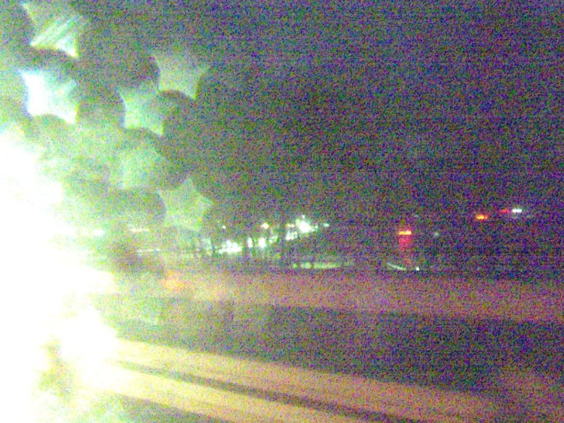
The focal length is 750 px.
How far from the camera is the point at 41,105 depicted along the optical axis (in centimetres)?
3371

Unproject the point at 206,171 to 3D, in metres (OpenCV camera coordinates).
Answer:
(-3.09, -1.61, 32.67)

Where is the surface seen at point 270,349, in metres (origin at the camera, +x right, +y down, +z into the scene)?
(-0.41, 5.20, 29.42)

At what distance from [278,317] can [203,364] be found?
24048 mm

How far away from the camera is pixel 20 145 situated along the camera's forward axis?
3386 centimetres

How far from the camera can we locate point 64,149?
29379 mm

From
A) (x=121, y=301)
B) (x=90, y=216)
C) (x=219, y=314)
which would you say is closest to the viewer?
(x=219, y=314)

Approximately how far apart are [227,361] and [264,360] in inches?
52.6

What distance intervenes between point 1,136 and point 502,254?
20449mm

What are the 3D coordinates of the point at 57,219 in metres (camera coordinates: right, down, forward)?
(-7.86, 0.30, 28.52)

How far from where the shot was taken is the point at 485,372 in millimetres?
27477

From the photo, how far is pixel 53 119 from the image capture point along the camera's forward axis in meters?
30.1

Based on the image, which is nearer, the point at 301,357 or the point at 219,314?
the point at 219,314

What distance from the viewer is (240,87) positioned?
187 feet

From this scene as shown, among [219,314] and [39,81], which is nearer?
[219,314]

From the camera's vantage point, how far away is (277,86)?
167 ft

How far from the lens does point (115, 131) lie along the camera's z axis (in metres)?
29.4

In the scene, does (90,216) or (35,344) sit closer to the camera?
(35,344)

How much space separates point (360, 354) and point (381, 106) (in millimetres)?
9401

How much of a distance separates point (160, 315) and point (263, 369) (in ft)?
74.1

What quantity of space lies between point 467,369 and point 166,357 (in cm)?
1115

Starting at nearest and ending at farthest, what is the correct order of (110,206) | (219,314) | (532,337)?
(532,337) < (219,314) < (110,206)

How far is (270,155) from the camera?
4498cm
